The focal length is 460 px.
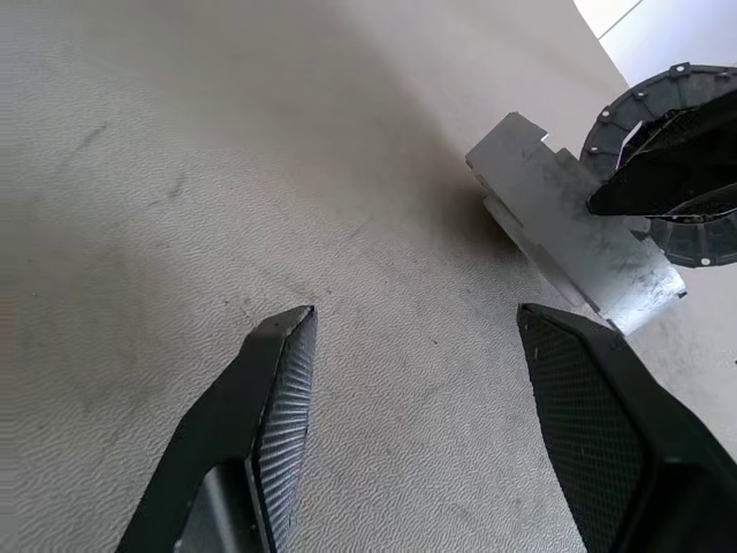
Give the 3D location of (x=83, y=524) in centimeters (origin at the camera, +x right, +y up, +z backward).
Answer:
(-5.7, -4.9, -9.0)

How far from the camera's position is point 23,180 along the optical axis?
11.2 centimetres

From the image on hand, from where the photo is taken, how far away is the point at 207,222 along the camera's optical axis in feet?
0.44

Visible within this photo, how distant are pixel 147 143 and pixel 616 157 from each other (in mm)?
171

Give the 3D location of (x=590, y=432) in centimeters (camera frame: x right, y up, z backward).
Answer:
(3.5, -2.5, -7.1)

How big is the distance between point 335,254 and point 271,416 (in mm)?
92

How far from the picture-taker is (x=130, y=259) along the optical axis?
0.12 metres

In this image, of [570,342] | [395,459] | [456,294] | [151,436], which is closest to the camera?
[570,342]

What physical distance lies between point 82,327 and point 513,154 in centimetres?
15.3

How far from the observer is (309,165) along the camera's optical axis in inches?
6.54

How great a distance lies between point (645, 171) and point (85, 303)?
16.5 cm

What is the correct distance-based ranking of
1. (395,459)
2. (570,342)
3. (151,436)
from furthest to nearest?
(395,459) > (151,436) > (570,342)

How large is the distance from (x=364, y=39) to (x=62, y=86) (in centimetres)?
15.1

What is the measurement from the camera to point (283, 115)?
17.1 centimetres

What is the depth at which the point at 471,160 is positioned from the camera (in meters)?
0.18

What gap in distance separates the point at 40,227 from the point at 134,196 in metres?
0.02

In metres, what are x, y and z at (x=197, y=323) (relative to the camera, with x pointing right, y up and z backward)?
(-0.045, -0.012, -0.120)

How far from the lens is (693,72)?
165 mm

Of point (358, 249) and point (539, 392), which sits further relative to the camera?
point (358, 249)

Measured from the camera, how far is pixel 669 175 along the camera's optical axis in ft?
0.46

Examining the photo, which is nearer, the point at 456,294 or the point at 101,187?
the point at 101,187

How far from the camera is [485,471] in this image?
0.15 metres

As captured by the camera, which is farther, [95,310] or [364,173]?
[364,173]
